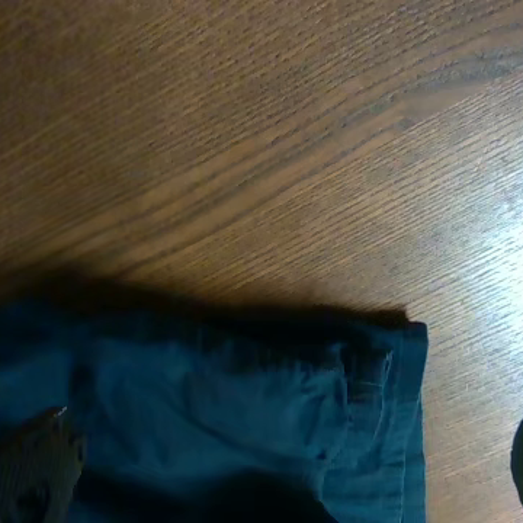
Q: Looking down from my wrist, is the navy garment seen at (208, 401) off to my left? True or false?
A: True.
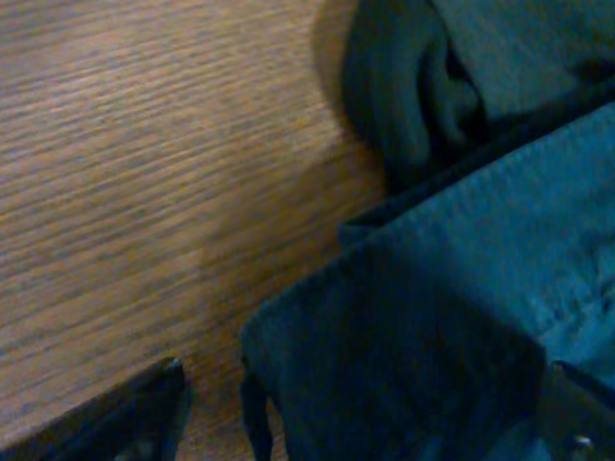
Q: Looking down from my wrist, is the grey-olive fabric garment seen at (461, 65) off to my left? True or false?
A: False.
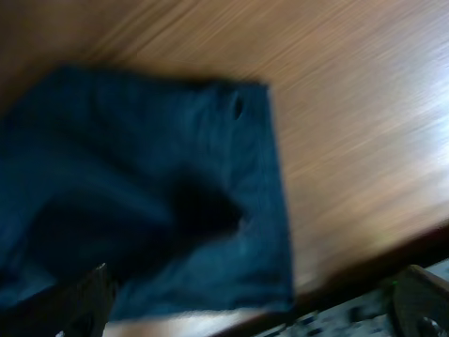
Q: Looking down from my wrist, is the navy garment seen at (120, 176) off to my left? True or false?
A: True.
